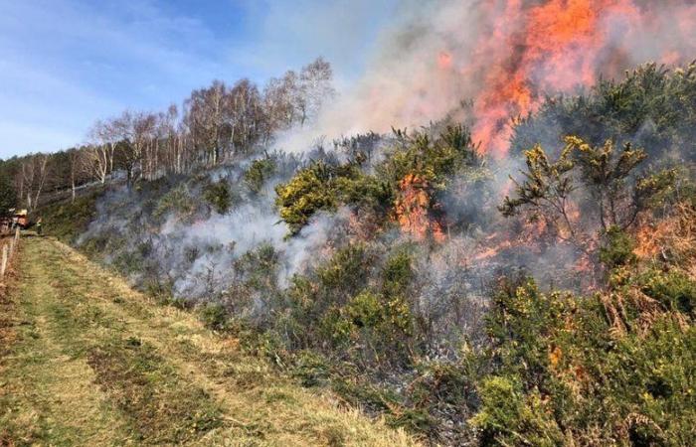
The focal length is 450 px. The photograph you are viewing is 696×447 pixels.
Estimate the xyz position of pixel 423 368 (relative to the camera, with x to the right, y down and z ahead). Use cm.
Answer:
(95, 183, 564)

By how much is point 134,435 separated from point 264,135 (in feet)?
138

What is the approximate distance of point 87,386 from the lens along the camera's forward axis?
6551mm

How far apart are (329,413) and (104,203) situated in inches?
1338

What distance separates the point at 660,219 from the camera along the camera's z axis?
699cm

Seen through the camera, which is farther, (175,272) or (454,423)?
(175,272)

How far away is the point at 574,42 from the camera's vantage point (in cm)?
1367

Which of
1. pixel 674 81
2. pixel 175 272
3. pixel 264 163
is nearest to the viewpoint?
pixel 674 81

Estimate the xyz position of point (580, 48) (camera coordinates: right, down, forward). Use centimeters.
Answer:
(704, -532, 1349)

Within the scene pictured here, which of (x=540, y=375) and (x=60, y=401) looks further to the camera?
(x=60, y=401)

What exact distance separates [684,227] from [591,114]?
13.6ft

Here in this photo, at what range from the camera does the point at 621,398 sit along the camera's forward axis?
3.43m

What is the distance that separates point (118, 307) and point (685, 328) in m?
11.9

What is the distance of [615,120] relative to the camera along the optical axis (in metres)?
9.13

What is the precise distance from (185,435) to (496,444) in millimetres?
3503

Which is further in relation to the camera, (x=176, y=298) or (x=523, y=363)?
(x=176, y=298)

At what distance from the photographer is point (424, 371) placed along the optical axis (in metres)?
5.67

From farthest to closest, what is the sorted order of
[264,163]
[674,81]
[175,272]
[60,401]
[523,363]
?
[264,163], [175,272], [674,81], [60,401], [523,363]

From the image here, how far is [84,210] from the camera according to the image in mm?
34719

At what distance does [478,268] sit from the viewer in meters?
8.82

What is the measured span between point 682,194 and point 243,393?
7416 millimetres

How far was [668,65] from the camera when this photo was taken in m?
11.6

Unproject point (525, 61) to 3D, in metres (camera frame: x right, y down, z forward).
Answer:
(5.99, -5.48, 15.02)
